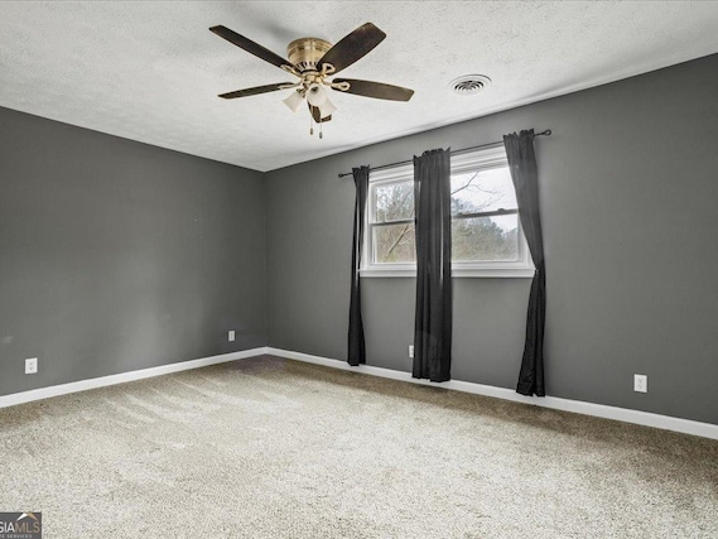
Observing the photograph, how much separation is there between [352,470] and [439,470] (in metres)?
0.49

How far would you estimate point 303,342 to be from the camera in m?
5.32

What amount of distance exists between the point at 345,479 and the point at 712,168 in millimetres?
3045

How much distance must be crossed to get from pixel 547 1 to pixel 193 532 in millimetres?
3095

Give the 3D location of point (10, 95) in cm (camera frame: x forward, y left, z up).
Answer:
(336, 277, 139)

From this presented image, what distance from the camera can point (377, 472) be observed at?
2.32m

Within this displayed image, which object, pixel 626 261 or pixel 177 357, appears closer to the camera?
pixel 626 261

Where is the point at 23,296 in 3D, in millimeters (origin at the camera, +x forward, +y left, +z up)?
(3710, 2952, -234)

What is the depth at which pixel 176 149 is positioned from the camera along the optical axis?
4.82m

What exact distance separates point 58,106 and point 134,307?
2.00 m

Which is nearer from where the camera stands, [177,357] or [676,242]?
[676,242]

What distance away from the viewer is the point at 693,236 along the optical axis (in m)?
2.78

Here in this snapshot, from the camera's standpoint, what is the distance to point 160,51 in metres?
2.68

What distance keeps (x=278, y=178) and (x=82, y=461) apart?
4.00m

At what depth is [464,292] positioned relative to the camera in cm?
385

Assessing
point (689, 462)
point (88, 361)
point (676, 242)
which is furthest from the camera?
point (88, 361)

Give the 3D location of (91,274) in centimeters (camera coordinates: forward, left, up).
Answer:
(415, 264, -5)

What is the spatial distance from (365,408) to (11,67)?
3.56 meters

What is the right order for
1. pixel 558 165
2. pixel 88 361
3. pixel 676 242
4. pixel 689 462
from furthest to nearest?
1. pixel 88 361
2. pixel 558 165
3. pixel 676 242
4. pixel 689 462

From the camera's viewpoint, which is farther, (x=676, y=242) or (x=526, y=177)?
(x=526, y=177)

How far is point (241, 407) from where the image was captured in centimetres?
348

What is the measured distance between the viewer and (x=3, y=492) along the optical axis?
2.11 m

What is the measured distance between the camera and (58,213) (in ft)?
12.9
